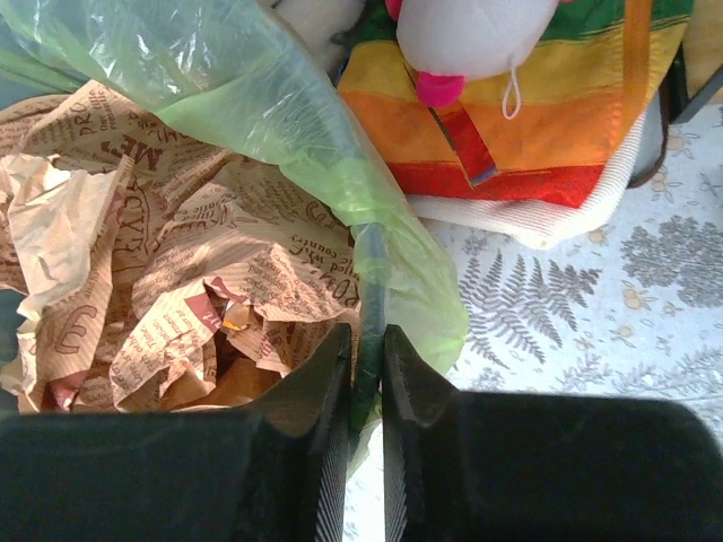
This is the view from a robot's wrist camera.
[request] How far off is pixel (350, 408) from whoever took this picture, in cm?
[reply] 12.7 cm
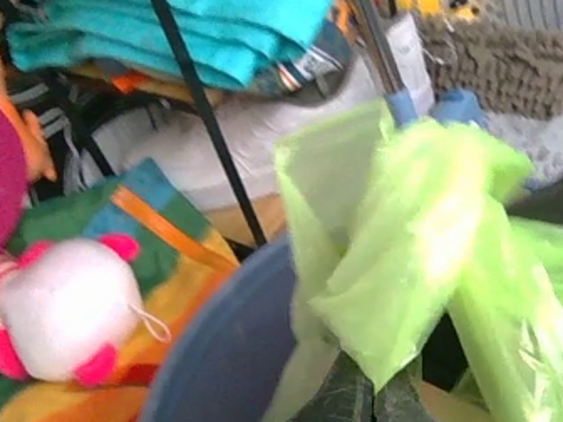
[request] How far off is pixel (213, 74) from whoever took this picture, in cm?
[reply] 53.8 cm
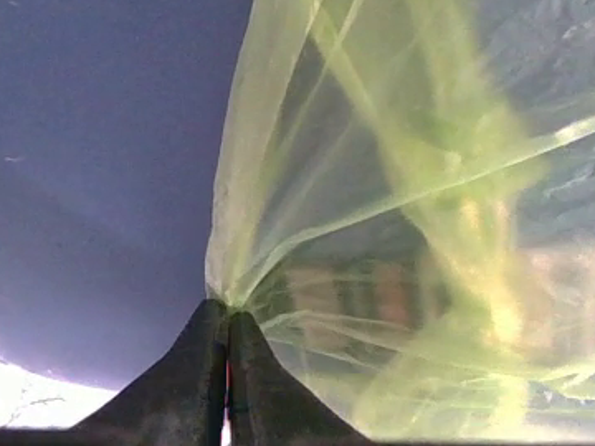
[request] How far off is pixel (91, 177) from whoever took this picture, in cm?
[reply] 16.1 cm
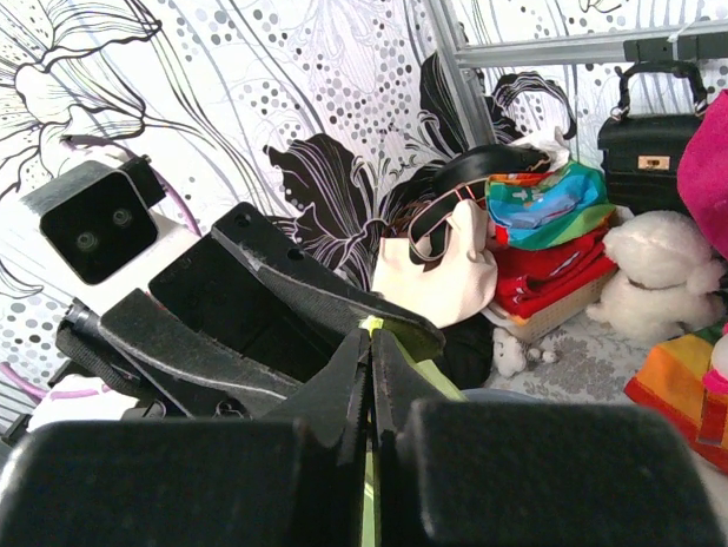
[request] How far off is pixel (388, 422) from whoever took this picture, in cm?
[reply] 7.5 cm
